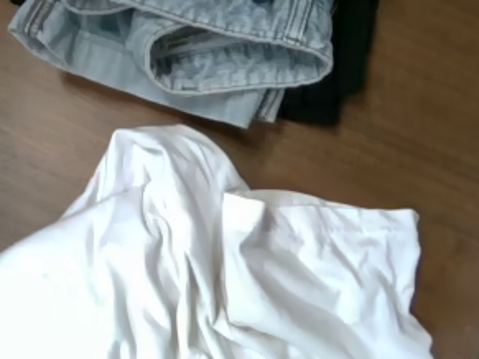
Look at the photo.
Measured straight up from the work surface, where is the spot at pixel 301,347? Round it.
Approx. 2 centimeters
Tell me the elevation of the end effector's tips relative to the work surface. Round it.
Approx. 32 centimeters
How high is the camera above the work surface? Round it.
Approx. 42 centimeters
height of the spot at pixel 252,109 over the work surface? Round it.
Approx. 4 centimeters
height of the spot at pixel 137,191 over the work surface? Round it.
Approx. 4 centimeters
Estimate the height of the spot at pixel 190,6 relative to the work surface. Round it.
Approx. 8 centimeters
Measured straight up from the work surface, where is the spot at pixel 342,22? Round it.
Approx. 2 centimeters
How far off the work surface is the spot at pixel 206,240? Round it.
Approx. 4 centimeters
